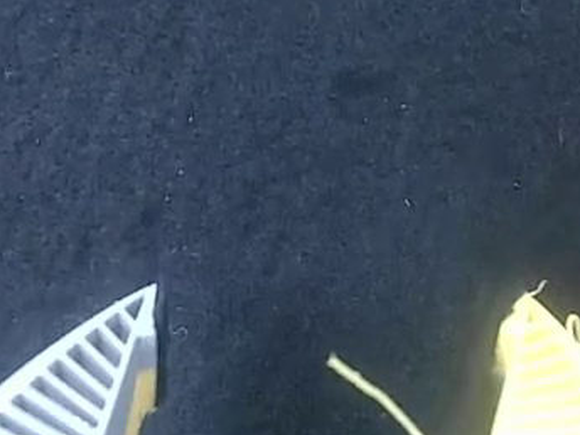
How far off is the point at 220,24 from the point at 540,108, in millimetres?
81 mm

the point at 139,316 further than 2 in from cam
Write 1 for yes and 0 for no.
1

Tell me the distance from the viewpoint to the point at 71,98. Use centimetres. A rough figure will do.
18 cm

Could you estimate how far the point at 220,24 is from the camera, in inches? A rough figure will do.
7 in

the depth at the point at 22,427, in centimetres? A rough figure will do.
10 cm

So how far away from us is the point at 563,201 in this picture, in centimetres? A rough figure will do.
18 cm

